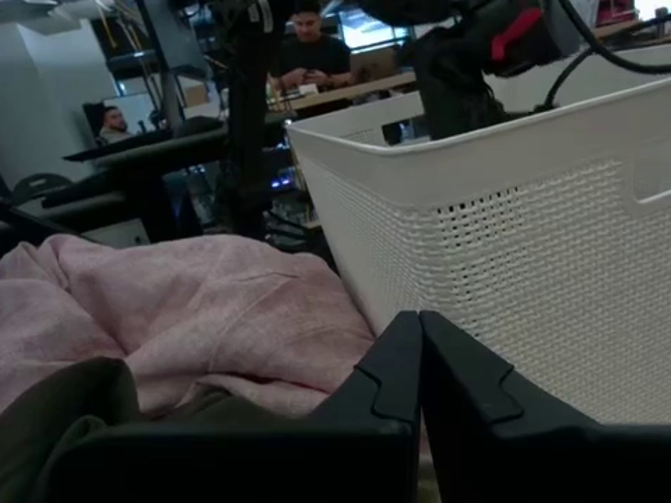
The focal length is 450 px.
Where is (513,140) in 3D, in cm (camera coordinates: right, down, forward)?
(6.8, -4.2, 16.6)

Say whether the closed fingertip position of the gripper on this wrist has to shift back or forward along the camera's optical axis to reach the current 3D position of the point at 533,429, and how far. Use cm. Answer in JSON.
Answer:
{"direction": "back", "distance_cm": 5.4}

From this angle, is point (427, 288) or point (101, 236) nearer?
point (427, 288)

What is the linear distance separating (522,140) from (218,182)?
611 mm

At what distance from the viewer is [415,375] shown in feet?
0.24

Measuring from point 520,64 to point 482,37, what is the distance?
0.04 meters

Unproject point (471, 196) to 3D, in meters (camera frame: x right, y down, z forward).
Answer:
(0.053, -0.021, 0.171)

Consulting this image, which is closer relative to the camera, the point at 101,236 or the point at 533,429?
the point at 533,429

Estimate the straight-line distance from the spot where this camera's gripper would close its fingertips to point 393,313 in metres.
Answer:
0.18

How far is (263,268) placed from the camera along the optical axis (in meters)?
0.39

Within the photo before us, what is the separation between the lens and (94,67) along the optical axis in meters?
4.12

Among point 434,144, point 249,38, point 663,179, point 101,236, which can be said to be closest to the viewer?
point 434,144

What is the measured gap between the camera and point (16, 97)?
406.4cm

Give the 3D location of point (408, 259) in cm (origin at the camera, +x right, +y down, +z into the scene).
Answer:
(3.4, 0.3, 20.2)

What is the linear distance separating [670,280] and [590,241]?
0.06 meters

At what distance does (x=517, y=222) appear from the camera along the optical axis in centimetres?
17.9

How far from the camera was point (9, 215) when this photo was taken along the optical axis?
0.70m

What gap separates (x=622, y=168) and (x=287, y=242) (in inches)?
25.73

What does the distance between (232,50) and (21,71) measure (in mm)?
4473

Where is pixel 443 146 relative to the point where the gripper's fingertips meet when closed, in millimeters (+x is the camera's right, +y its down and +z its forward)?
(20, -57, 55)

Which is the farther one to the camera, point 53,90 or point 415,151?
point 53,90

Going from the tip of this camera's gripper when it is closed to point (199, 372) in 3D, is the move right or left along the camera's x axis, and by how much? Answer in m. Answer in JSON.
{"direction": "left", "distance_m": 0.122}

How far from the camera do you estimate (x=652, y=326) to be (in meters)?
0.22

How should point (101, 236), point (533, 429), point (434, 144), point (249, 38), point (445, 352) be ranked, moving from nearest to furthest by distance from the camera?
1. point (533, 429)
2. point (445, 352)
3. point (434, 144)
4. point (249, 38)
5. point (101, 236)

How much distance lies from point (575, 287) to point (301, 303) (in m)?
0.24

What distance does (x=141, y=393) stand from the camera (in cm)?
36.0

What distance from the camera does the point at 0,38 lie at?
12.983 ft
